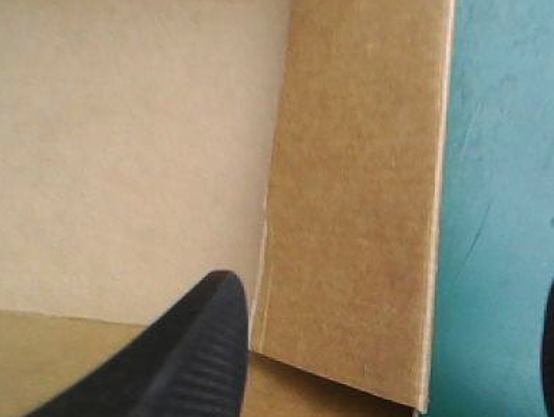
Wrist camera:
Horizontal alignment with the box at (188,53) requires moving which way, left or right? Left.
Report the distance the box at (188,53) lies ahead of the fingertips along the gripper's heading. 24 cm.
